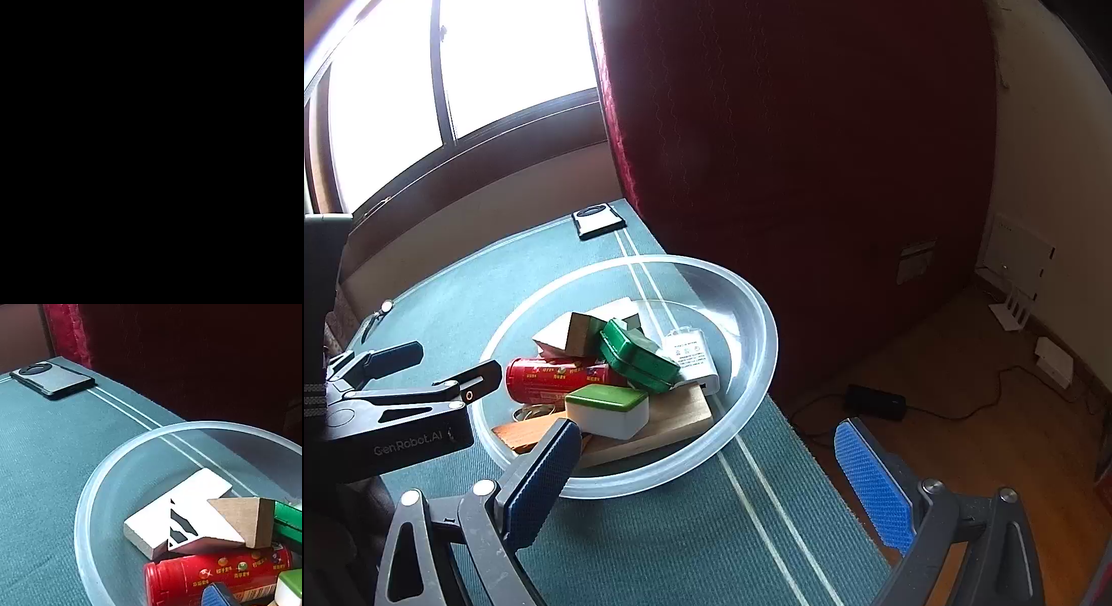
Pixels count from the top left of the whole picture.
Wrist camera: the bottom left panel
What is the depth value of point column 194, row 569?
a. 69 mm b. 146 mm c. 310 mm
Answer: b.
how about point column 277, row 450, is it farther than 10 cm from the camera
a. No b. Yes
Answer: b.
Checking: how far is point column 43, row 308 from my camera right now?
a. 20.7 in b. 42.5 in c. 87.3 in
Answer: a.
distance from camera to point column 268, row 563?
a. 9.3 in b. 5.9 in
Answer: b.
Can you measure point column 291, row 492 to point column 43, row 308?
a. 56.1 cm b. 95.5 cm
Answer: a.
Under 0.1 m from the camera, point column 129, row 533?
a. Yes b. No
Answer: b.
